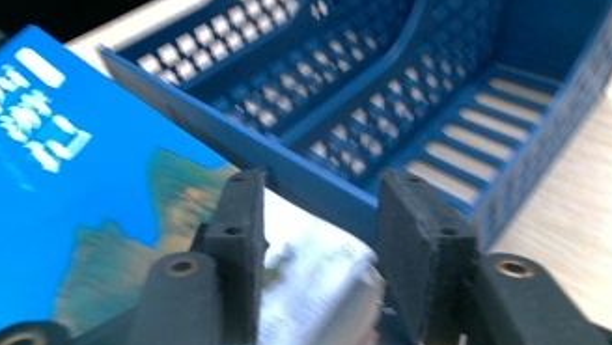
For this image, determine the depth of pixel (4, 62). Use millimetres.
208 millimetres
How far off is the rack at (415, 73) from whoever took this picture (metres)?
0.260 metres
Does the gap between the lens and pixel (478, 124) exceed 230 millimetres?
Yes
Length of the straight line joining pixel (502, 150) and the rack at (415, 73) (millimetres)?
89 millimetres
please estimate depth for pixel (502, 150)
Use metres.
0.291 metres
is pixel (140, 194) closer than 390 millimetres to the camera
Yes
